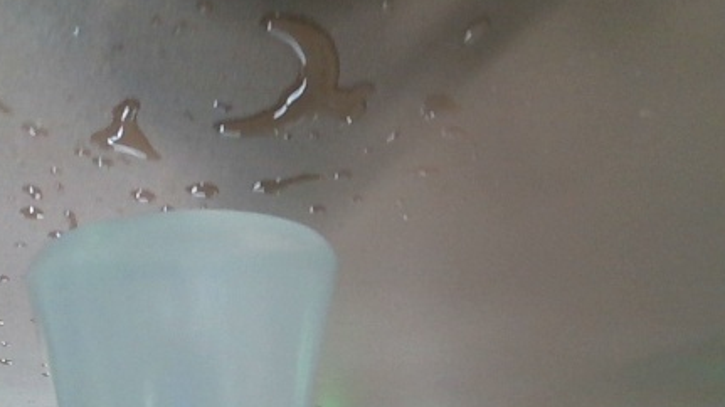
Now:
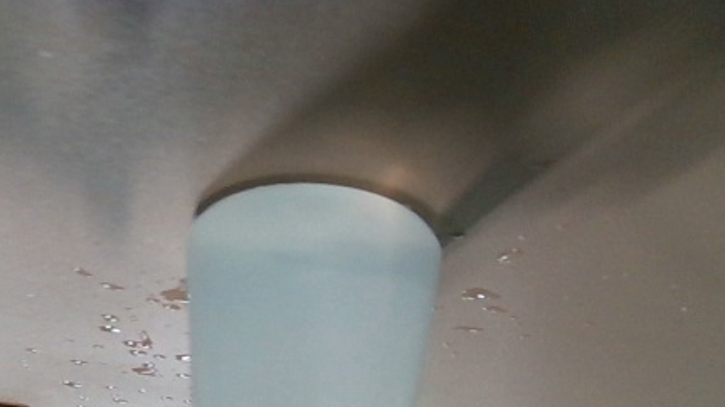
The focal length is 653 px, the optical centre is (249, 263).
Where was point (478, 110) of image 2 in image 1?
out of view
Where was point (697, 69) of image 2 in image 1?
out of view
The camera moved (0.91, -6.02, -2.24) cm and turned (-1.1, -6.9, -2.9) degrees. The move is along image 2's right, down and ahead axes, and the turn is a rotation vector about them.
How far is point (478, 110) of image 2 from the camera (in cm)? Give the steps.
Same point in image 1: out of view, so can't triangulate
Depth: about 12.8 cm
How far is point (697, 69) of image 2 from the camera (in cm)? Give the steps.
Same point in image 1: out of view, so can't triangulate
Depth: about 11.1 cm
